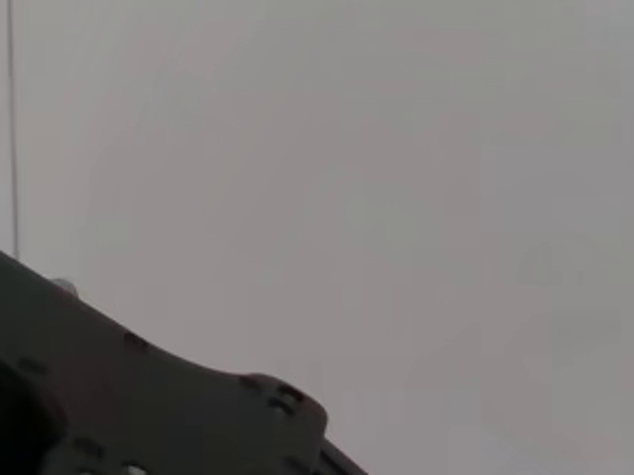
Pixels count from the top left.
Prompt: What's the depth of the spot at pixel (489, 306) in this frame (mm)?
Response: 523 millimetres

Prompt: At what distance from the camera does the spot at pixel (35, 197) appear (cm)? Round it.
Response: 70 centimetres

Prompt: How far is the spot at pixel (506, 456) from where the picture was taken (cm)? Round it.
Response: 52 centimetres

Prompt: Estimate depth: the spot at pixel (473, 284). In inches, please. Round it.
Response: 21 inches

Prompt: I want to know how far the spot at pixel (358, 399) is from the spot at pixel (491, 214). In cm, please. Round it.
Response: 10 centimetres

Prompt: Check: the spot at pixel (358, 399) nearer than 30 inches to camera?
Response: yes

